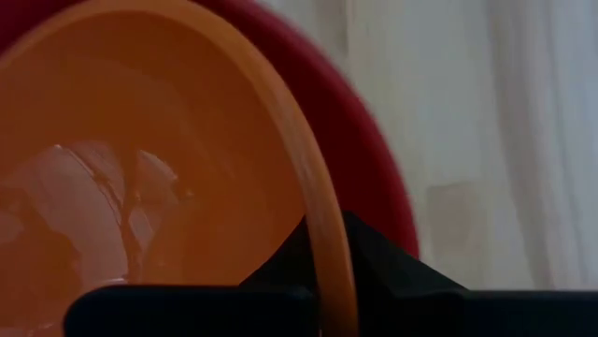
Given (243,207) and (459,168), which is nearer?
(243,207)

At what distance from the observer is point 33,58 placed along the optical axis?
0.456 feet

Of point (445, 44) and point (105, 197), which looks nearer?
point (105, 197)

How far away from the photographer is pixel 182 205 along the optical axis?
16.1cm

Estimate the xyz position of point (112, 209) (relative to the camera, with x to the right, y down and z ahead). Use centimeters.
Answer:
(-10.3, 2.1, 16.6)

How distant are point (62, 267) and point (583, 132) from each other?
0.367 metres

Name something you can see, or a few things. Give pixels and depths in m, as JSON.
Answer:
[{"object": "bowl", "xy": [252, 225], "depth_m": 0.145}]

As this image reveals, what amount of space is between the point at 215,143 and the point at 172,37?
1.92 inches

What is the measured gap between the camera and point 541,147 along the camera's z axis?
0.768ft

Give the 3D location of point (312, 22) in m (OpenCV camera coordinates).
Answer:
(0.009, -0.108, 0.223)

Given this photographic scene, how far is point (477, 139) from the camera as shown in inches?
9.08

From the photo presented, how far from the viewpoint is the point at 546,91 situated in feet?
0.771

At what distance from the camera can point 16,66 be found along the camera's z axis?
139 millimetres

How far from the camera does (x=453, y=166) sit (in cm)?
22.9

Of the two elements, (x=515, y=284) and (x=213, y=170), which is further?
(x=515, y=284)

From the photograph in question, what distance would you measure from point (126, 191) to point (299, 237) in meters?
0.126

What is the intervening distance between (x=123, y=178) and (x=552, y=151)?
0.301 m

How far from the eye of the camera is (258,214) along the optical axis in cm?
14.3
